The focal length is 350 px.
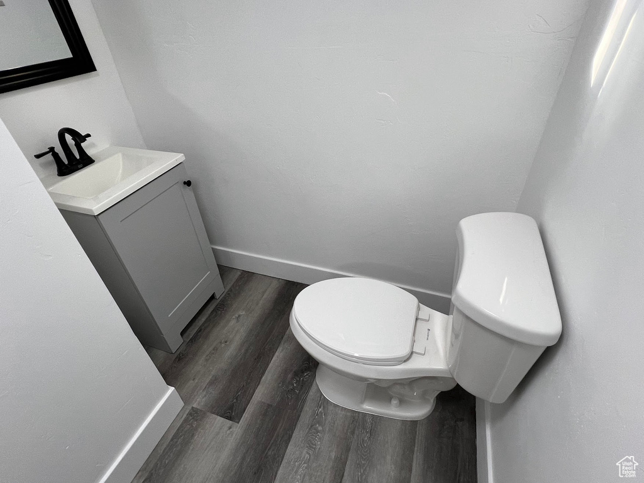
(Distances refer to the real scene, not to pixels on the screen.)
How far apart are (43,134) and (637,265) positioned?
5.85ft

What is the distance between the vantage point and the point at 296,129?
4.51ft

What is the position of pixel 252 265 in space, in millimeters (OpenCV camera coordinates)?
(-394, 137, 1984)

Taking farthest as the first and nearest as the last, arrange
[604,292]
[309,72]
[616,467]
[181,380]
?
[181,380] → [309,72] → [604,292] → [616,467]

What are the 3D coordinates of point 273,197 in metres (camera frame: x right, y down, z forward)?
(-0.22, -0.20, 1.63)

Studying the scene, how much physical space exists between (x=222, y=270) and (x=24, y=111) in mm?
1142

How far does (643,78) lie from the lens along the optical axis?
23.2 inches

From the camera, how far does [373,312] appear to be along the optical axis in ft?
3.76

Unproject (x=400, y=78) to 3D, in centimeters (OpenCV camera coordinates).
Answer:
(25, -53, 114)

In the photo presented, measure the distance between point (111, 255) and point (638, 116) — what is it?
4.72ft

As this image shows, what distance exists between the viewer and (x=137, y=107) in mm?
1633

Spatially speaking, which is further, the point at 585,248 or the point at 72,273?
the point at 72,273

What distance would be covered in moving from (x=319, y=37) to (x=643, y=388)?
1.19 meters

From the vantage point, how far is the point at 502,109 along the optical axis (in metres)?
1.08

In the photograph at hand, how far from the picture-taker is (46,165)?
1.36 m

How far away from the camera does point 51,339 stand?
84 cm

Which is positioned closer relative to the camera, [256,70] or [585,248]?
[585,248]

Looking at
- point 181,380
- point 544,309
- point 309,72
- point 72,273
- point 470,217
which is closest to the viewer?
point 544,309

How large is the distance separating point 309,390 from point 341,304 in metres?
0.46

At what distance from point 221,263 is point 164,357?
2.14 feet

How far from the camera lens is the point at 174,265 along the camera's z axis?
1.49 metres

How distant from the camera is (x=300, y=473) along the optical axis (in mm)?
1173

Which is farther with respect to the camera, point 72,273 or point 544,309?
point 72,273
